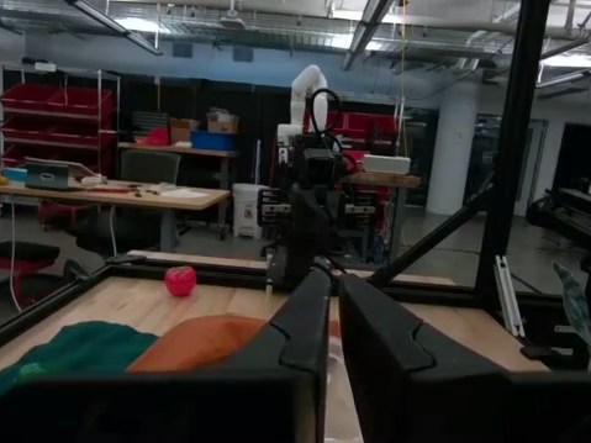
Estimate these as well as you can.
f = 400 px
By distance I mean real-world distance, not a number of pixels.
| the spot at pixel (238, 84) / the spot at pixel (474, 30) distance | 8.3 ft. |
| front-most of the spot at pixel (17, 141), the spot at pixel (198, 104) | The spot at pixel (17, 141). |
| the spot at pixel (226, 249) distance to camera | 13.6 ft. |
| depth at the spot at pixel (35, 219) | 12.4 ft. |
| depth reading for the spot at pixel (423, 161) | 17.0 ft. |
| the spot at pixel (474, 30) distance from lens | 12.4 ft. |
